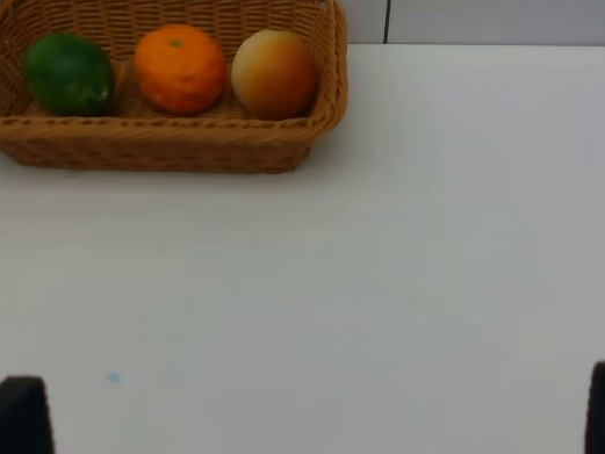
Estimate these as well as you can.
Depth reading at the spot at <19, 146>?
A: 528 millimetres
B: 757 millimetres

A

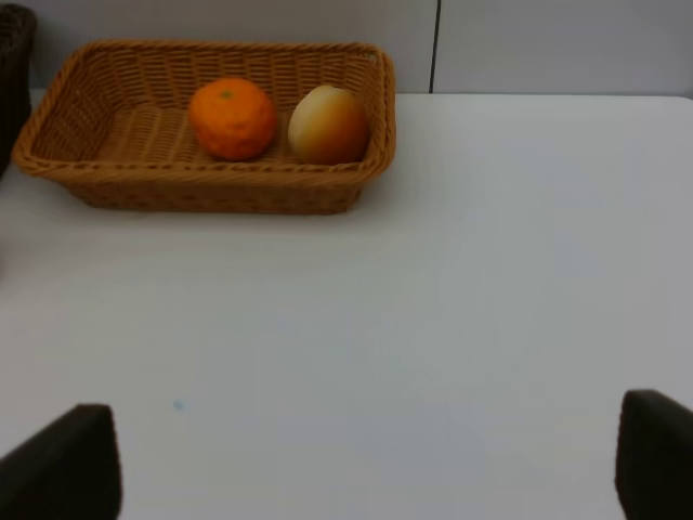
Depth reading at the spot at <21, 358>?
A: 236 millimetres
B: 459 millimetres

B

